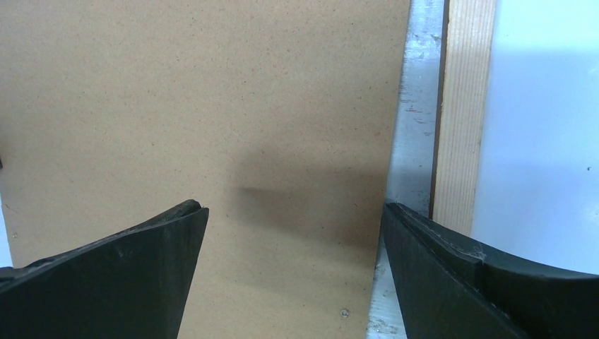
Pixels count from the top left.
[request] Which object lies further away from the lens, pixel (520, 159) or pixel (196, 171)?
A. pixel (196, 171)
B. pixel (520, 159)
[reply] A
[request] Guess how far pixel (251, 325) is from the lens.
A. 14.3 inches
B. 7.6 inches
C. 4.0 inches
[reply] B
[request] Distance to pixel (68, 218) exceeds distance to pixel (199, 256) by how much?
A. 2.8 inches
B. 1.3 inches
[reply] B
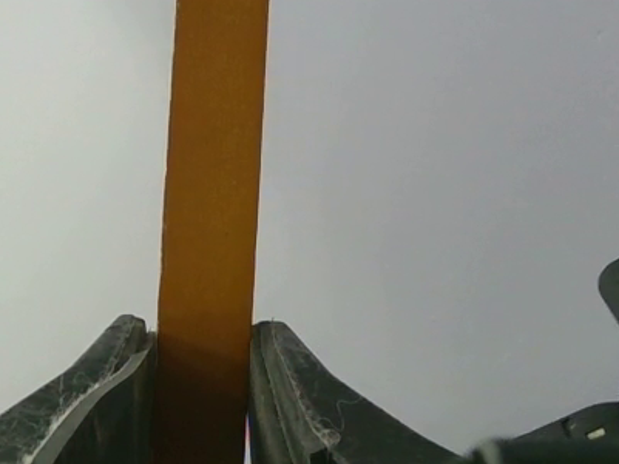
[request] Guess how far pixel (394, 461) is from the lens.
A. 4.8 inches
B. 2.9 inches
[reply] B
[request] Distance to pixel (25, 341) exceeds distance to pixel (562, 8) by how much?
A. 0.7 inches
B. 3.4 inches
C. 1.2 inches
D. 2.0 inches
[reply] B
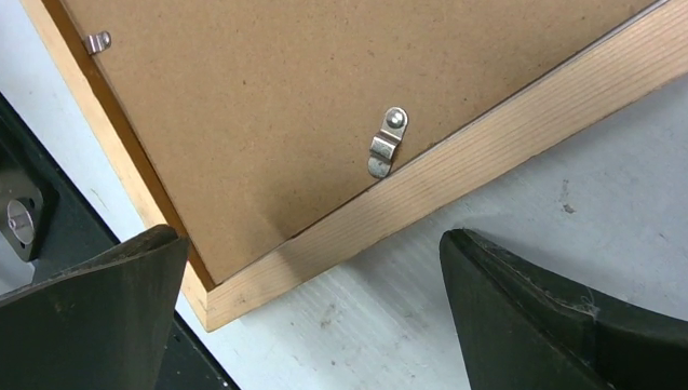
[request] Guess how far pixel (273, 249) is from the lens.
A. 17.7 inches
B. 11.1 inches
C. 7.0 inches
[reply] C
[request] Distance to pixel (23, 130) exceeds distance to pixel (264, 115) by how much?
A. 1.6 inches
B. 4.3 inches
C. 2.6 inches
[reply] B
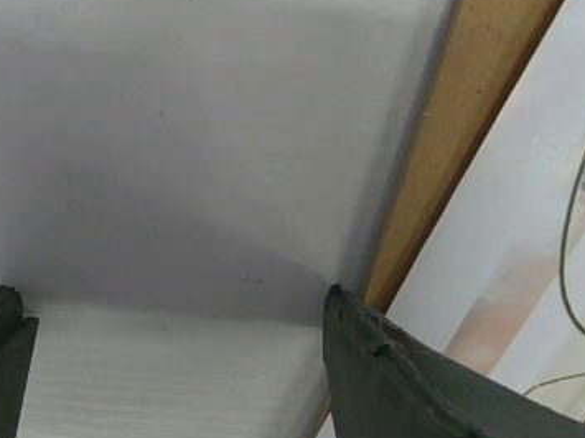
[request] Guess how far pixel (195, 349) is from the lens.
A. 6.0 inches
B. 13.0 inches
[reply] A
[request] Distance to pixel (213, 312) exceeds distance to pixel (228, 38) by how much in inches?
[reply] 1.0 inches
